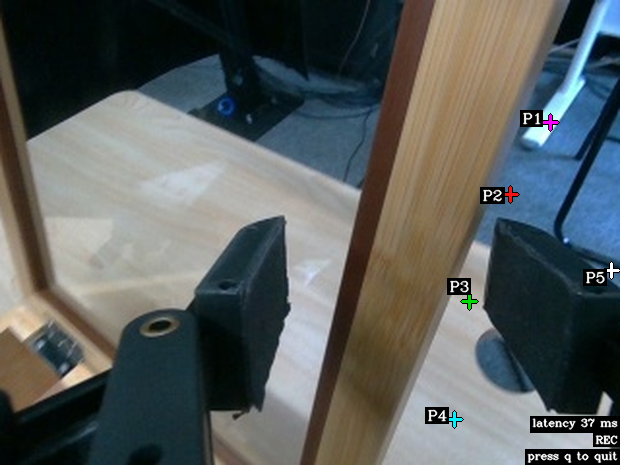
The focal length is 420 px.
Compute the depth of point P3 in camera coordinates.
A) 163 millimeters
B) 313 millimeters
B
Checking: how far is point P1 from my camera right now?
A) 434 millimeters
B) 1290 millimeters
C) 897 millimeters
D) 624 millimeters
B
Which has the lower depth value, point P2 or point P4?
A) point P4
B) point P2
A
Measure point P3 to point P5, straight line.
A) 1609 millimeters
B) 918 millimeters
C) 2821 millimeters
B
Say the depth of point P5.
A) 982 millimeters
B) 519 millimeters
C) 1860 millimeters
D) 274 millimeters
A
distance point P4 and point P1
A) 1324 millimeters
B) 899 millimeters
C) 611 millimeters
A
